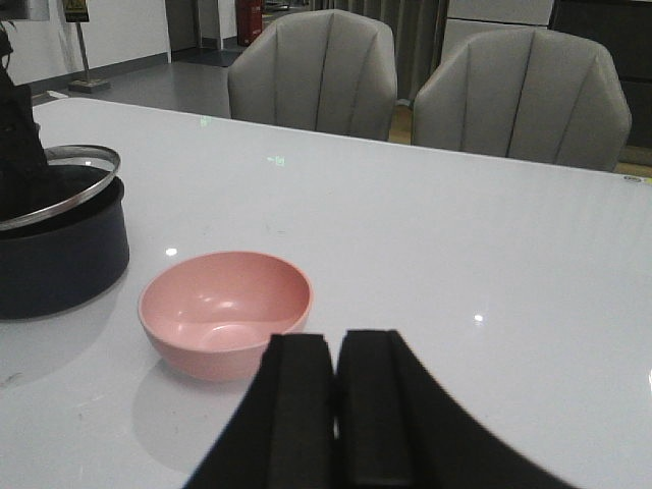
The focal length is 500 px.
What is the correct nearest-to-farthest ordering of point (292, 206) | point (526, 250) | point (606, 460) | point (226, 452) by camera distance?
point (226, 452) → point (606, 460) → point (526, 250) → point (292, 206)

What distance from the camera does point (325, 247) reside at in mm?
582

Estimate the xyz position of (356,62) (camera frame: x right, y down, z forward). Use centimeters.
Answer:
(8.5, -43.9, 130.0)

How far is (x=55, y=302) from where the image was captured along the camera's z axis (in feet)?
1.465

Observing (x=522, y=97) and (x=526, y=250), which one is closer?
(x=526, y=250)

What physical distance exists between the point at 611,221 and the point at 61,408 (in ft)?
2.150

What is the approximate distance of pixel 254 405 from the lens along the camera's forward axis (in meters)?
0.085

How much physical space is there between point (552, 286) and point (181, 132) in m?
0.688

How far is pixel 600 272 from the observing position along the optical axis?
1.810 feet

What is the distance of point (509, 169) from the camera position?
81.5 cm

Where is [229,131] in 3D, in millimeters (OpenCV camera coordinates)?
(-176, -189, 947)

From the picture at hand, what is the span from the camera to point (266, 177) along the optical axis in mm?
759

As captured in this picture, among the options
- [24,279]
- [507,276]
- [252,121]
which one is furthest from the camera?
[252,121]

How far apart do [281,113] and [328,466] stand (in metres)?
1.386

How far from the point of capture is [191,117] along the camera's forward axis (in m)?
1.018

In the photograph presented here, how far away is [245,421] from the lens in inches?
3.21

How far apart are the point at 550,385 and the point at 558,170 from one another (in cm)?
51.0

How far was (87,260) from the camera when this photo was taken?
0.448 m

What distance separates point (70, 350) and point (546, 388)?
1.271ft

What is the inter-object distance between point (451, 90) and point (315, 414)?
120.1 centimetres

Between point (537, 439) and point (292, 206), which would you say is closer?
point (537, 439)

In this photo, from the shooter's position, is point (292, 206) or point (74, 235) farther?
point (292, 206)

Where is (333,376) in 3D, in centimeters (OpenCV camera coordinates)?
(0.2, 2.8, 9.7)
